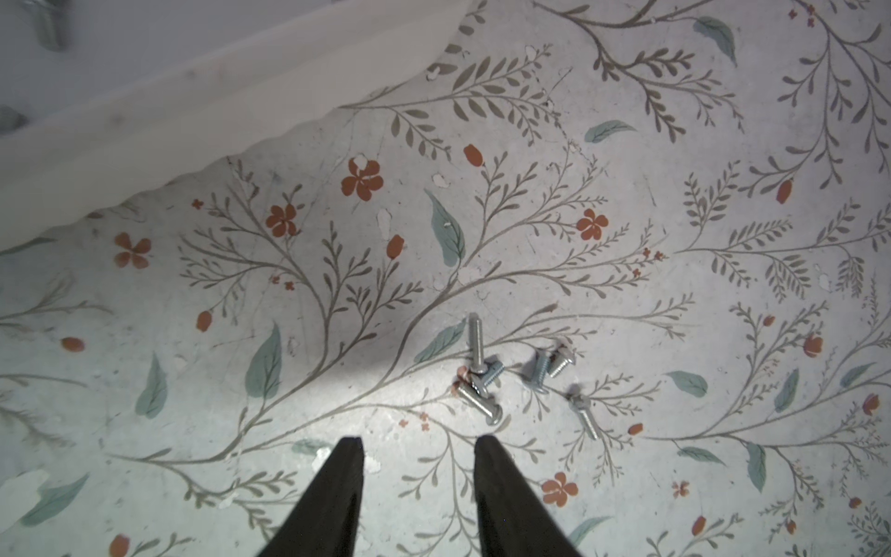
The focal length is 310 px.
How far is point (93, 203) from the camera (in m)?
0.101
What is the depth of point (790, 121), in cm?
14.7
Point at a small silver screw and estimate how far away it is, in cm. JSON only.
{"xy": [484, 404], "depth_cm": 13.8}
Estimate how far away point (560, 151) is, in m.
0.135
